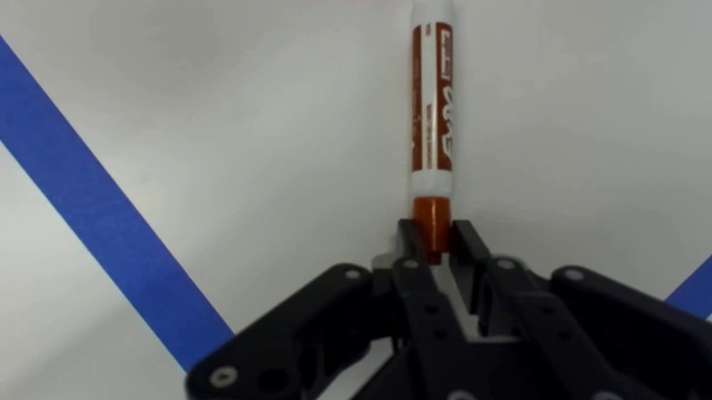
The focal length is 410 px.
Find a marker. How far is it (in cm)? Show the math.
Position in the image: (434, 214)
Edges: (412, 131), (453, 131)
Apparent span = 453 - 412 = 41 px
Physical span ≈ 1.7 cm
Depth = focal length · physical span / apparent span = 410 · 1.7 / 41 = 17.0 cm
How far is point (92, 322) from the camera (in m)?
0.164
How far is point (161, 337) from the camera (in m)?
0.169
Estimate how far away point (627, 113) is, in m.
0.212
